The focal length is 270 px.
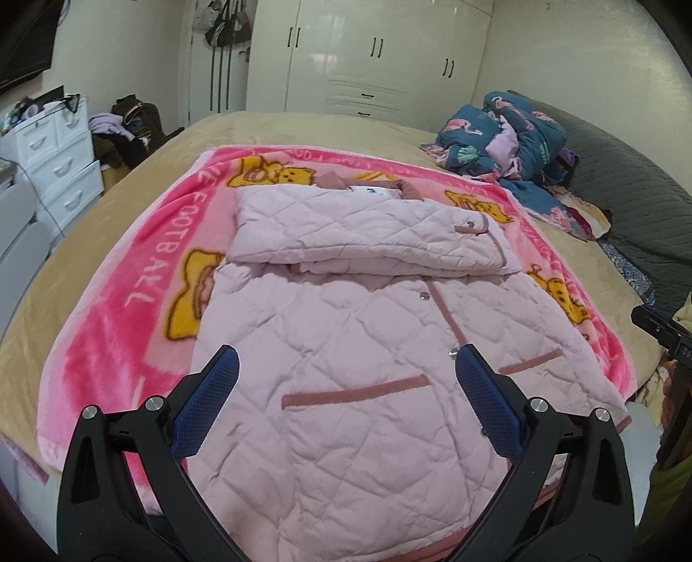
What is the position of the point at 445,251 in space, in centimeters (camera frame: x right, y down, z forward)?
(15.2, -3.7, 38.5)

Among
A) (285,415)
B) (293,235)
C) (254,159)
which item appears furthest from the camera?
(254,159)

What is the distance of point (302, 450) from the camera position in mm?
184

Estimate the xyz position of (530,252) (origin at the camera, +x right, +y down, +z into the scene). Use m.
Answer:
(0.481, -0.060, 0.568)

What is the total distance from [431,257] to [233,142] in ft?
2.841

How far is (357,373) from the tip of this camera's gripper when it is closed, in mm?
130

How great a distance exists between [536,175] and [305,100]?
217.9 cm

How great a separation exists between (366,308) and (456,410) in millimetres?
160

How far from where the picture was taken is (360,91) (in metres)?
2.208

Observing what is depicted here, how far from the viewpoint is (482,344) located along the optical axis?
0.986ft

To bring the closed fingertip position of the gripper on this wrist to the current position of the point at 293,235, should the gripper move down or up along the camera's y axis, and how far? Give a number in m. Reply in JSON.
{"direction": "up", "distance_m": 0.086}

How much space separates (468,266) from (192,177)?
1.933 feet

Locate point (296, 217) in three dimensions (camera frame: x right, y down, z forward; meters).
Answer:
(-0.070, -0.083, 0.372)

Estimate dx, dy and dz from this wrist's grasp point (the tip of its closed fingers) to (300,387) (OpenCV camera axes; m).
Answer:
(-0.041, 0.068, 0.094)

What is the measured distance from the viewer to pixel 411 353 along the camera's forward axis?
0.900 ft

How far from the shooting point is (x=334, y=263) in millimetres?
346

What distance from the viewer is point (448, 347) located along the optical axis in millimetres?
290

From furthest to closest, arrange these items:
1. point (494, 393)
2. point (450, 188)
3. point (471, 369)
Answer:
point (450, 188)
point (471, 369)
point (494, 393)

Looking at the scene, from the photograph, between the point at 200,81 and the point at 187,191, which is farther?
the point at 200,81

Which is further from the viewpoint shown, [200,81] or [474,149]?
[200,81]

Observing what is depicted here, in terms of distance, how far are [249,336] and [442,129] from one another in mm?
1366

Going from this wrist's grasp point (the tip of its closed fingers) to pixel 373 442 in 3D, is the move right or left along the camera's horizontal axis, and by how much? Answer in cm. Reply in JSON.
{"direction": "right", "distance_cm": 2.4}

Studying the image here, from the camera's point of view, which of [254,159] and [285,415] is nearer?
[285,415]

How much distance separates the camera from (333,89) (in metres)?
2.157

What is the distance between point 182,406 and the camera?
0.216ft

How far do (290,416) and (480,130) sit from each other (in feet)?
4.286

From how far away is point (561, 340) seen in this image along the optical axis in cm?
31.1
